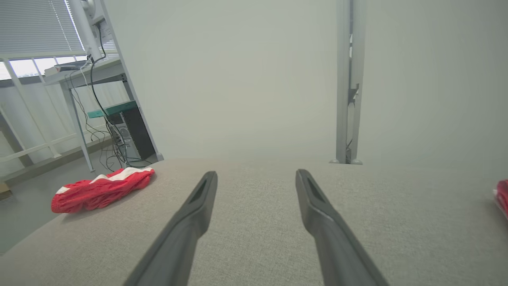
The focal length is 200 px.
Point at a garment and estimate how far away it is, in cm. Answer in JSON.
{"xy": [99, 190], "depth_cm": 38.6}
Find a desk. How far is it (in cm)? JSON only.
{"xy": [79, 71], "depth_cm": 114.8}
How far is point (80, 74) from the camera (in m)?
1.185
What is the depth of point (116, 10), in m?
0.826
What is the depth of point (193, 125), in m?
0.934
